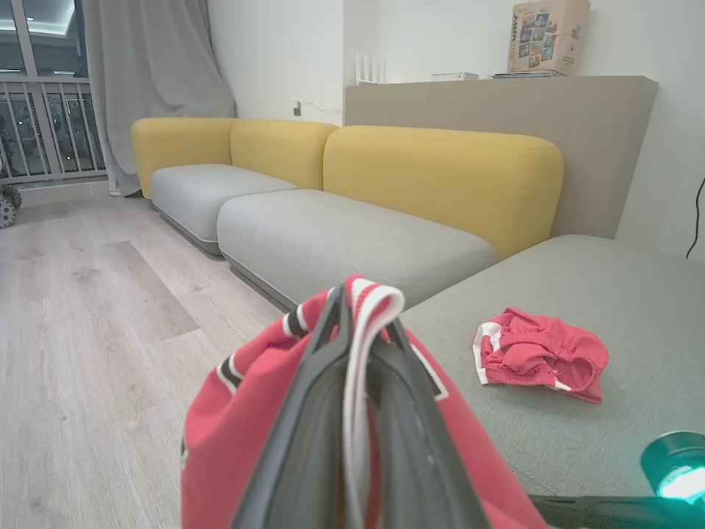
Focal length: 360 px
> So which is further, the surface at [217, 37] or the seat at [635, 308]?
surface at [217, 37]
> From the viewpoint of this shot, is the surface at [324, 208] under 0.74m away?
No
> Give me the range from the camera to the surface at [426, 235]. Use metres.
1.17
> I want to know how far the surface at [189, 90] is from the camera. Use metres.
3.05
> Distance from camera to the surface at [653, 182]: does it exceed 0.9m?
Yes
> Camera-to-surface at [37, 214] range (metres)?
2.54
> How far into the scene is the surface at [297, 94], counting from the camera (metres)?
2.48
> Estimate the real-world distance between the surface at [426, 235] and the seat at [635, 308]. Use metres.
0.61
